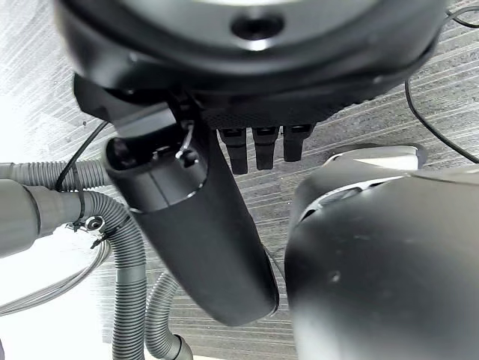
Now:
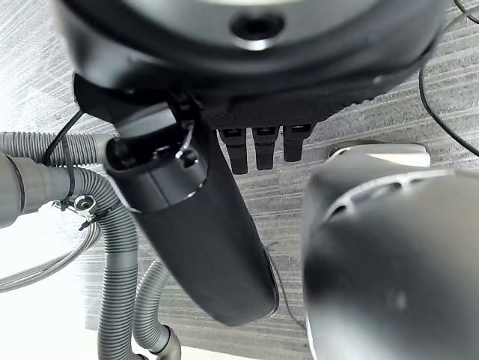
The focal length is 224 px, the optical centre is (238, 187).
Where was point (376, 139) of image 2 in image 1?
[372, 142]
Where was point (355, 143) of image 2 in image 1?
[353, 147]
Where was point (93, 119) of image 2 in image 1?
[101, 140]
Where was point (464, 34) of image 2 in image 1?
[452, 35]
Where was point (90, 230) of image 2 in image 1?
[101, 248]
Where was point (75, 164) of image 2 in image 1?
[85, 188]
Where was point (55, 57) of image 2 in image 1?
[64, 84]
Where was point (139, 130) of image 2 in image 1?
on the gripper
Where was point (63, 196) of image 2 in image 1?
[75, 218]
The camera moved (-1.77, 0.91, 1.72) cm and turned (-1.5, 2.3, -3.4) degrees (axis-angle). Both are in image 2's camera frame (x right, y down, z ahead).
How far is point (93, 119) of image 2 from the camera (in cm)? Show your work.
In image 1: (101, 140)
Lens distortion: small
Corrected for the turn = (101, 140) rotated by (1.5, -2.3, 3.4) degrees = (91, 124)
Shift in y = 124 − 119 = 5 px, too small to triangulate
Depth ≈ 78.5 cm
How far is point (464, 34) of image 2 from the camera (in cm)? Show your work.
In image 1: (452, 35)
Lens distortion: too large to triangulate
Depth ≈ 41.2 cm
